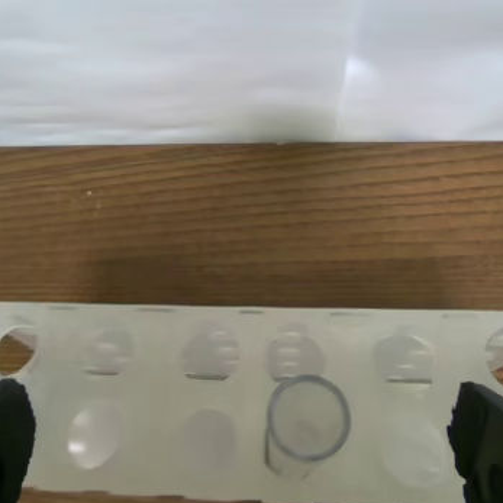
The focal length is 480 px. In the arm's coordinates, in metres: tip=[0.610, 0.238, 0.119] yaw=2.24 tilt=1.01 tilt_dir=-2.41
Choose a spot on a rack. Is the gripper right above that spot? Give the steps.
Rack: pixel (141, 352)
Going straight down, the gripper lands at: (253, 441)
Gap right in the image ~ -0.034 m
Gap up in the image ~ 0.024 m
Image right, in the arm's axes = (cos(yaw), sin(yaw)) = (cos(2.24), sin(2.24)) = (-0.620, 0.784)
Image up, in the arm's axes = (-sin(yaw), cos(yaw)) = (-0.784, -0.620)
Move = gap right * image right + gap up * image up = -0.034 * (-0.620, 0.784) + 0.024 * (-0.784, -0.620) = (0.002, -0.042) m
Goal = tip + move = (0.610, 0.238) + (0.002, -0.042) = (0.612, 0.196) m
Length of the move = sqrt(0.002**2 + (-0.042)**2) = 0.042 m
Lined up (within 0.02 m)? 0.042 >= 0.02, so no
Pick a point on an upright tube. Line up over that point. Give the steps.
Upright tube: pixel (303, 421)
Going straight down, the gripper lands at: (253, 441)
Gap right in the image ~ 0.014 m
Gap up in the image ~ 0.006 m
Image right, in the arm's axes = (cos(yaw), sin(yaw)) = (cos(2.24), sin(2.24)) = (-0.620, 0.784)
Image up, in the arm's axes = (-sin(yaw), cos(yaw)) = (-0.784, -0.620)
Move = gap right * image right + gap up * image up = 0.014 * (-0.620, 0.784) + 0.006 * (-0.784, -0.620) = (-0.013, 0.007) m
Goal = tip + move = (0.610, 0.238) + (-0.013, 0.007) = (0.597, 0.245) m
Length of the move = sqrt((-0.013)**2 + 0.007**2) = 0.015 m
Lined up to begin with (within 0.02 m)? 0.015 < 0.02, so yes
